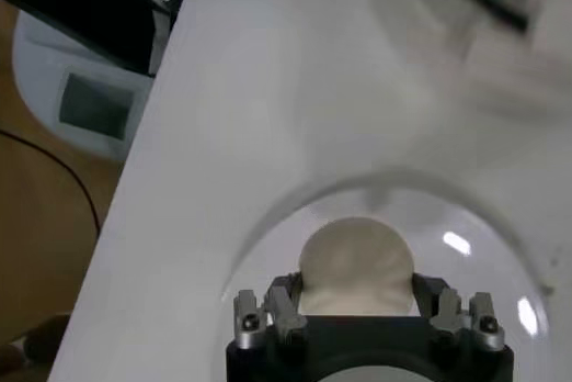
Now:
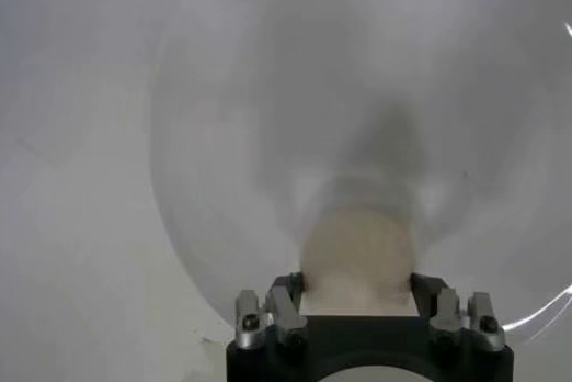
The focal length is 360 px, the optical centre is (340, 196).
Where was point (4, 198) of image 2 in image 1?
[96, 346]
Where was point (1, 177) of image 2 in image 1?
[98, 331]
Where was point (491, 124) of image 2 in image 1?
hidden
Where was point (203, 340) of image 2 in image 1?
out of view
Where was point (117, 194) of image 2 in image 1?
[177, 356]
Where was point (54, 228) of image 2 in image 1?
[124, 375]
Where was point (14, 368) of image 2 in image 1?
out of view
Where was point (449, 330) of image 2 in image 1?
on the gripper
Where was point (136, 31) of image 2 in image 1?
[217, 243]
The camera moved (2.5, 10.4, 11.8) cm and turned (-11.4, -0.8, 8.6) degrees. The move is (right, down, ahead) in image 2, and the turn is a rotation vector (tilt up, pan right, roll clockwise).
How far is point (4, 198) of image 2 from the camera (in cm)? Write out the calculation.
Match in image 1: (96, 346)
Lens distortion: small
Corrected for the turn = (96, 346) rotated by (11.4, 0.8, -8.6) degrees = (137, 298)
Parallax in x = 137 - 4 = 133 px
Pixels from centre = 137 - 340 = -203 px
Depth = (focal length * move right - pixels from centre * move ahead) / parallax = (360 * 2.5 - (-203) * 11.8) / 133 = (900 - (-2395.4)) / 133 = 3295.4 / 133 = 24.8 cm
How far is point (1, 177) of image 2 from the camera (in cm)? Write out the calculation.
Match in image 1: (98, 331)
Lens distortion: small
Corrected for the turn = (98, 331) rotated by (11.4, 0.8, -8.6) degrees = (136, 285)
Parallax in x = 136 - 1 = 135 px
Pixels from centre = 136 - 340 = -204 px
Depth = (focal length * move right - pixels from centre * move ahead) / parallax = (360 * 2.5 - (-204) * 11.8) / 135 = (900 - (-2407.2)) / 135 = 3307.2 / 135 = 24.5 cm
